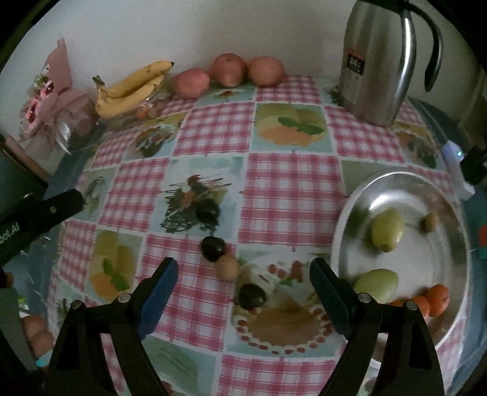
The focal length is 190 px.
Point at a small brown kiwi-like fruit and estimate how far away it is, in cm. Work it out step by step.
Location: (227, 264)
Opposite edges: (215, 267), (238, 267)
Span in pixels = 238 - 215 = 23 px
Actual span ≈ 2.2 cm
Distance from the camera = focal length · actual span / span in pixels = 190 · 2.2 / 23 = 18.2 cm
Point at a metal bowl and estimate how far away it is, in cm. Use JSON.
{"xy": [355, 255], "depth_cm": 16.8}
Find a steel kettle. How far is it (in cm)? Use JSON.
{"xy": [376, 84], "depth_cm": 17.8}
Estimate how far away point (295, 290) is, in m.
0.170
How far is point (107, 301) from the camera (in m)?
0.191
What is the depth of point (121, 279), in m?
0.203
